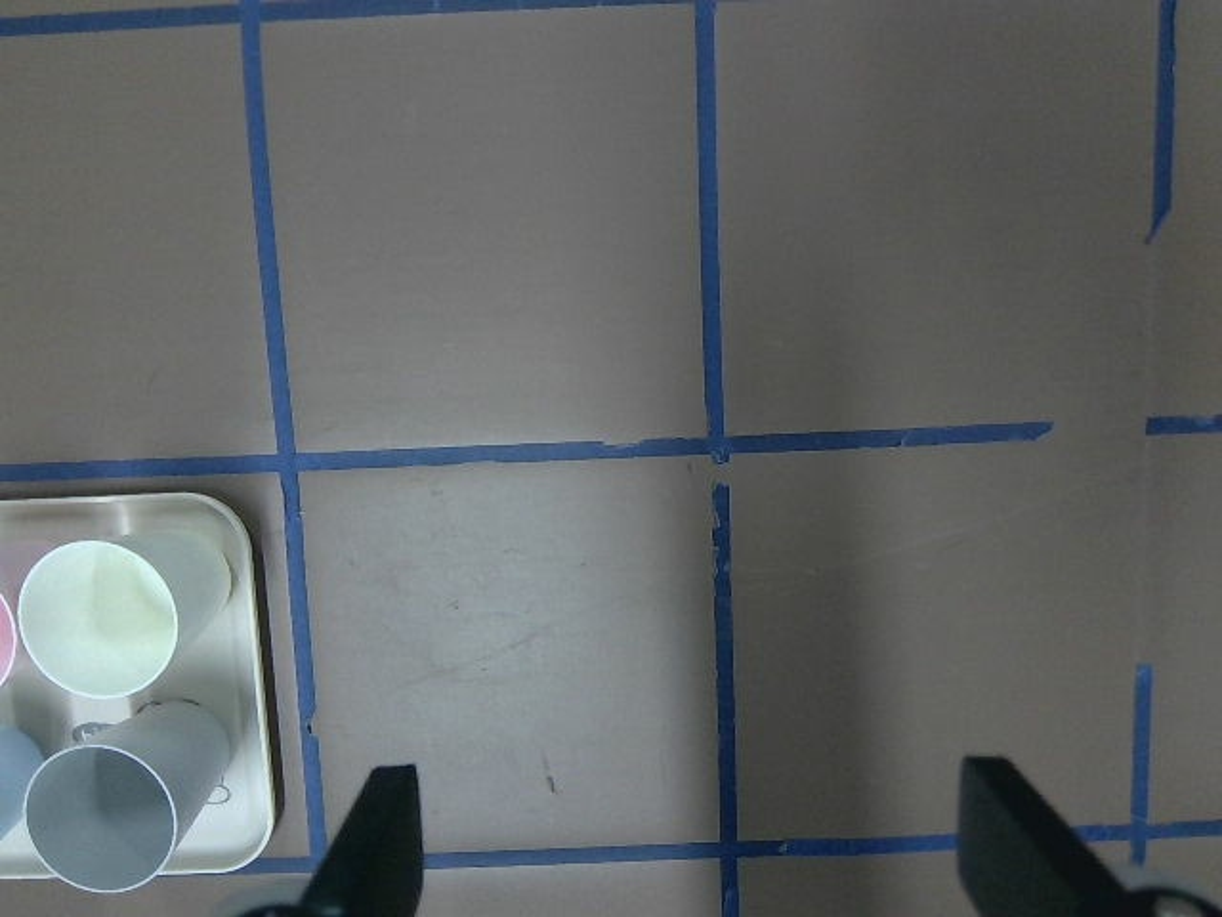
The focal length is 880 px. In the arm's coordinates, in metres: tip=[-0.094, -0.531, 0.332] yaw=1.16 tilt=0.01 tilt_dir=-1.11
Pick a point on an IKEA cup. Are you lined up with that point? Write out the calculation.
IKEA cup: pixel (111, 803)
Spot straight below the gripper: (643, 495)
Gap right in the picture ≈ -0.278 m
Gap up in the picture ≈ -0.153 m
Picture right, in the arm's axes = (cos(yaw), sin(yaw)) = (cos(1.16), sin(1.16)) = (0.399, 0.917)
Picture up, in the arm's axes = (-sin(yaw), cos(yaw)) = (-0.917, 0.399)
Move = gap right × picture right + gap up × picture up = -0.278 × (0.399, 0.917) + (-0.153) × (-0.917, 0.399) = (0.029, -0.316) m
New position = tip + move = (-0.094, -0.531) + (0.029, -0.316) = (-0.065, -0.847) m
Length of the move = √(0.029² + (-0.316)²) = 0.317 m
Lined up (within 0.02 m)? 0.317 ≥ 0.02, so no
